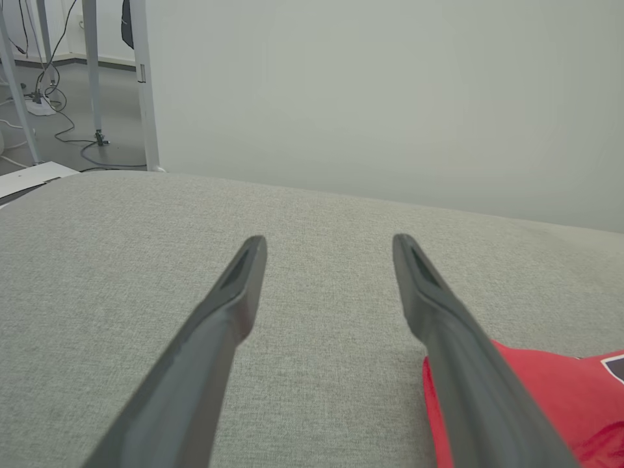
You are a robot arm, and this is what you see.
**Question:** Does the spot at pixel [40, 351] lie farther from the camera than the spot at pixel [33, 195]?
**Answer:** No

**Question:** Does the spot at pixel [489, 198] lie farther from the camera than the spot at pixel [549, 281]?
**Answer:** Yes

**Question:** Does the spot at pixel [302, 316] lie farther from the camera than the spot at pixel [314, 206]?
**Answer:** No

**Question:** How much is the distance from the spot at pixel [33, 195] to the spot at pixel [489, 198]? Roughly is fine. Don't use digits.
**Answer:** Seventy-seven centimetres

